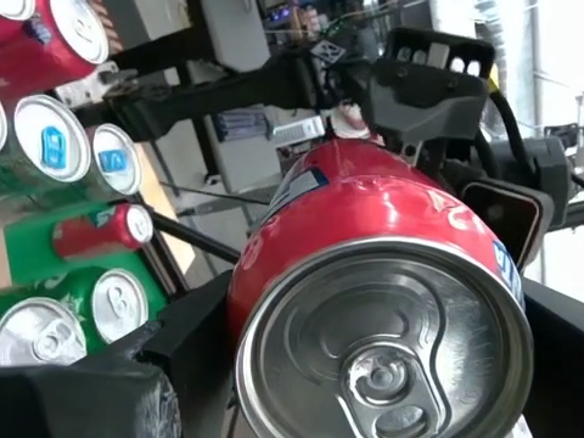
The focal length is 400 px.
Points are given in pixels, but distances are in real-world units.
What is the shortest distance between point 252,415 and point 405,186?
0.185 ft

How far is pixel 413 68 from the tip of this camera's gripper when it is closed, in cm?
13.4

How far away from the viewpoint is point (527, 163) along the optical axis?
0.253 meters

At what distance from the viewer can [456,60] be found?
0.203 meters

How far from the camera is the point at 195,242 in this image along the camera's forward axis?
733 mm

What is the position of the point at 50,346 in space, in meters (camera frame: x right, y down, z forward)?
(-0.128, 0.068, 0.217)

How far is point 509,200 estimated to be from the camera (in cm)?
21.6

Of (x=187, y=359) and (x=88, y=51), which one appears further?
(x=88, y=51)

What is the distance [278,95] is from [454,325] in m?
0.531

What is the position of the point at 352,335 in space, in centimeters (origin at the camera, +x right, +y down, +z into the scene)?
(1.2, 2.3, 7.7)

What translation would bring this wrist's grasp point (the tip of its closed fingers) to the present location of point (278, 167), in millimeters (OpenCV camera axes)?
(-71, -224, 1468)

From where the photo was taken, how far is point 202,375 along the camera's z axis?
73 millimetres

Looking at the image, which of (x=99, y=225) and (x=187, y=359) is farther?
(x=99, y=225)

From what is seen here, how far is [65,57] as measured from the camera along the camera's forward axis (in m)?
0.298

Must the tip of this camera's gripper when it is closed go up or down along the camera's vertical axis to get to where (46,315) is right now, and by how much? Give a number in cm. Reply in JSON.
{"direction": "down", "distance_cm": 3.2}

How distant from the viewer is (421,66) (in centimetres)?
19.1

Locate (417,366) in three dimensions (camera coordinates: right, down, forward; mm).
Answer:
(25, 29, 75)

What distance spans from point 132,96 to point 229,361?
2.089 feet

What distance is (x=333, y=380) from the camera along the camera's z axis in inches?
3.08

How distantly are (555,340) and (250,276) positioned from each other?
0.058 metres

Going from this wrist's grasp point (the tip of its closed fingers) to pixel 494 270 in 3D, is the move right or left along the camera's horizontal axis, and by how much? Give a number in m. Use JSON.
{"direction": "right", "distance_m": 0.019}

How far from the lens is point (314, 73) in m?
0.531

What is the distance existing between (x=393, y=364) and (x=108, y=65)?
88.1cm

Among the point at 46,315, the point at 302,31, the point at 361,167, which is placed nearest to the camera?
the point at 361,167

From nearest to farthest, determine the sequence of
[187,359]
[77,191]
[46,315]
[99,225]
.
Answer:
[187,359], [46,315], [77,191], [99,225]

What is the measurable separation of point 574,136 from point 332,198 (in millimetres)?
4167

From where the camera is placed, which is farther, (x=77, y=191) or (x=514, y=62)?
(x=514, y=62)
